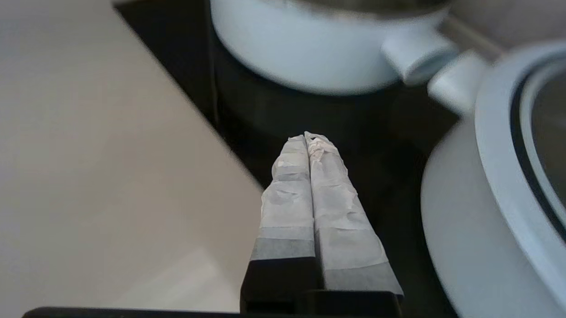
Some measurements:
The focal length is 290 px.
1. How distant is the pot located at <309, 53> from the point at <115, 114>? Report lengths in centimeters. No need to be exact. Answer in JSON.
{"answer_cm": 22}
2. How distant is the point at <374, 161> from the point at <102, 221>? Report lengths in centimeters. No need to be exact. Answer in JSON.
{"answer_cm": 27}
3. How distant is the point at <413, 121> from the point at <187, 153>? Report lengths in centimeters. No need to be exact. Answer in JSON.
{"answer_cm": 26}
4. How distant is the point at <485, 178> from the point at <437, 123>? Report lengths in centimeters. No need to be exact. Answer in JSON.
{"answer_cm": 17}
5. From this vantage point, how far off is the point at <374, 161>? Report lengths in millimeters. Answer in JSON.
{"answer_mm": 311}
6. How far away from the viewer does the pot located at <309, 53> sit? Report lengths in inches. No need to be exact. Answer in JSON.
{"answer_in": 12}
